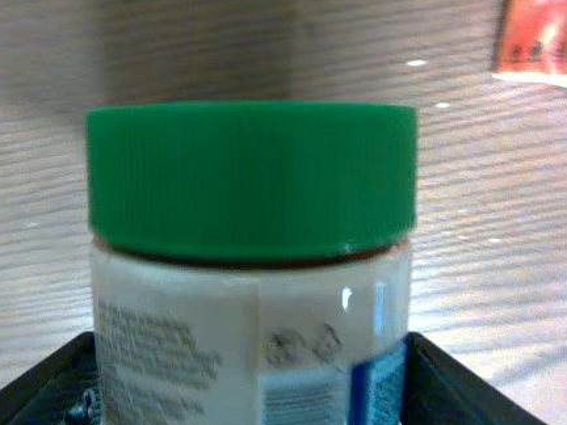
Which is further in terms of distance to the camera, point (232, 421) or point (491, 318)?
point (491, 318)

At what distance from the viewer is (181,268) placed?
6.7cm

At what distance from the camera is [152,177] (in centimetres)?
6.5

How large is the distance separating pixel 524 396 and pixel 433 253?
0.289 ft

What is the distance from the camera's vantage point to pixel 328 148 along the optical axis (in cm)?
6.7

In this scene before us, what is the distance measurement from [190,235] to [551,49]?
0.392 ft

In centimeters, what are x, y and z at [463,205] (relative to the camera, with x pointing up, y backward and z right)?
(0.3, -16.5, 6.7)

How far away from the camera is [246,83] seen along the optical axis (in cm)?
14.0

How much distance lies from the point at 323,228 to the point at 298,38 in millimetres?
91

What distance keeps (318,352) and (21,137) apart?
12.2 cm

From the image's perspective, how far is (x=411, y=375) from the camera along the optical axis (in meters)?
0.084

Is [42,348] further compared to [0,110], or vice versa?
[42,348]

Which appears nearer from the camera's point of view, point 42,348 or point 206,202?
point 206,202

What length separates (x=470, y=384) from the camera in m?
0.072

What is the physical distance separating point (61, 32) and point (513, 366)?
8.65 inches

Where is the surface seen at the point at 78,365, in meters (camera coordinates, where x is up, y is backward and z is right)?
(-0.030, -0.080, -0.040)

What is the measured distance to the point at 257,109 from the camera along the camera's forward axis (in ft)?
0.208

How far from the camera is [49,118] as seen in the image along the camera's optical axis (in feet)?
0.438

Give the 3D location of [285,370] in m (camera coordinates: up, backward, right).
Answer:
(-0.026, -0.069, 0.000)

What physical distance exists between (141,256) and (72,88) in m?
0.090

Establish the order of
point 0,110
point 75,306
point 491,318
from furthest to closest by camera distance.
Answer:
point 491,318
point 75,306
point 0,110

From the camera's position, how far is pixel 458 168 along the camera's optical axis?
0.526 feet

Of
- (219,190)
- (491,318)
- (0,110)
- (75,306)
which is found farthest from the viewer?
(491,318)
